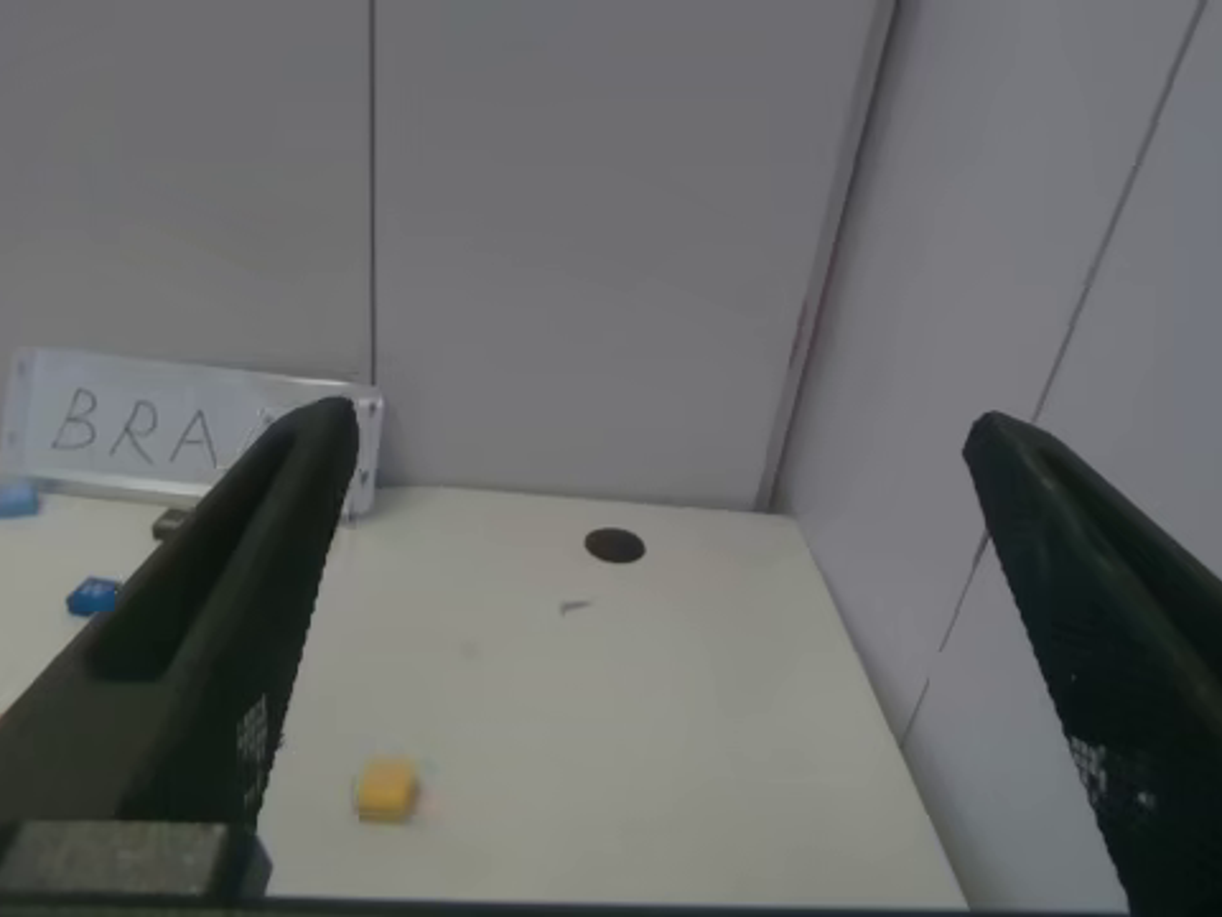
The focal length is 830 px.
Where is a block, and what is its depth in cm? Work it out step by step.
Position in the image: (385, 793)
Endpoints: (386, 757), (386, 821)
Size in the image = 821 - 757 = 64 px
Real size: about 4.0 cm
Depth = focal length * real size / size in the image = 830 * 4.0 / 64 = 51.9 cm
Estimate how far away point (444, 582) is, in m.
0.720
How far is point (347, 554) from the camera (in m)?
0.734
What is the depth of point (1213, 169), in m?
0.390
